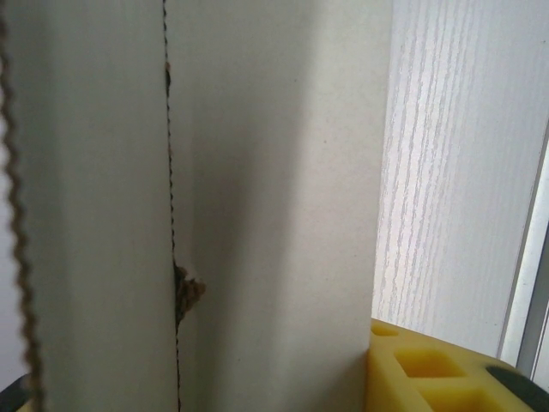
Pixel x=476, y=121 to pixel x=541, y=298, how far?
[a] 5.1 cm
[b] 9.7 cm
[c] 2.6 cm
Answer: [b]
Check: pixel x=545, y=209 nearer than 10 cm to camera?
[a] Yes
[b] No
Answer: [b]
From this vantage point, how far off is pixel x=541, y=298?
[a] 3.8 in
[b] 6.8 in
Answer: [b]
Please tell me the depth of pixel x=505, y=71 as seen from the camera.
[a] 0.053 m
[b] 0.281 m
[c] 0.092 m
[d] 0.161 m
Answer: [d]
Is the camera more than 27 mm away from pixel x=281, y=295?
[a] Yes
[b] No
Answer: [a]
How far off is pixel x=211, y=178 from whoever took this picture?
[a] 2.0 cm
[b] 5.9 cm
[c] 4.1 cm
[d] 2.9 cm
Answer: [b]
